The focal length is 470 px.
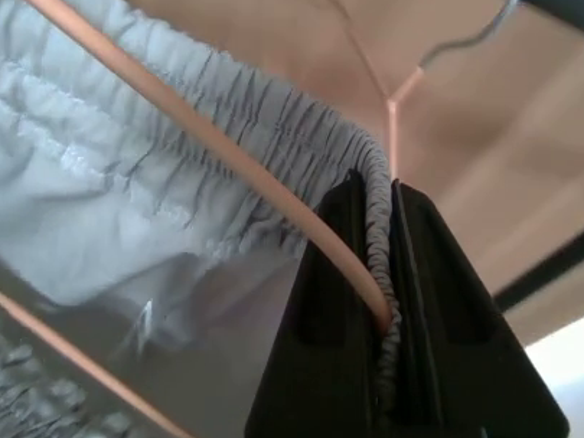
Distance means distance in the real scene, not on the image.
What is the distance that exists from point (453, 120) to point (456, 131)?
2.6cm

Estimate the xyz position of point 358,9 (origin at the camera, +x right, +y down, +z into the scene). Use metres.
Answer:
(0.072, -0.227, 0.498)

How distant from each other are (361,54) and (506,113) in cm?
24.1

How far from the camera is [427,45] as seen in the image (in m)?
0.540

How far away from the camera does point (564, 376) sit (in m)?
1.090

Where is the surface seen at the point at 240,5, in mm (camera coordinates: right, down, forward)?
(-53, -223, 493)

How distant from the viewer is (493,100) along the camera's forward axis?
2.012 ft

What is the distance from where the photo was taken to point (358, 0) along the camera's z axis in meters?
0.488

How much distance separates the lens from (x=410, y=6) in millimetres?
495

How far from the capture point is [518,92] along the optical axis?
23.58 inches

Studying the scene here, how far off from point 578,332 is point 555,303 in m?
0.109

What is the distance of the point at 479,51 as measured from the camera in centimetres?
55.2

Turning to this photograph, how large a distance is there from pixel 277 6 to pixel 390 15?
123mm

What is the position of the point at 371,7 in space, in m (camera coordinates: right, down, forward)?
(0.086, -0.228, 0.496)

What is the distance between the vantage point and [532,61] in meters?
0.555

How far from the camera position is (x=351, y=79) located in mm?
587
